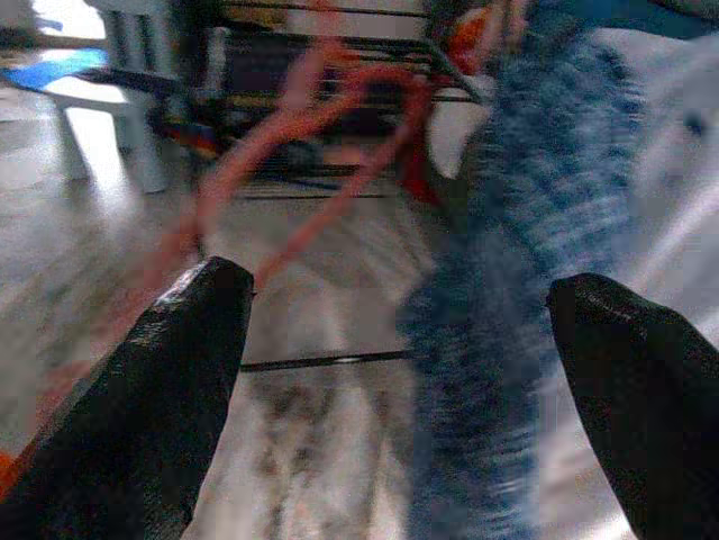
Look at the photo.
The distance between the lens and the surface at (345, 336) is 104.0 centimeters.
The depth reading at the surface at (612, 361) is 7.8 centimeters.
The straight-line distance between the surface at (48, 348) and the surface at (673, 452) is 111.7 centimeters.
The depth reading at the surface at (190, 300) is 7.7 centimeters.
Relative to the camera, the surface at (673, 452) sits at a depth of 6.5 centimeters.
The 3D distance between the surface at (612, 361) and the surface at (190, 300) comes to 7.3 centimeters.
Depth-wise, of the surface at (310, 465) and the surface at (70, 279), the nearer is the surface at (310, 465).
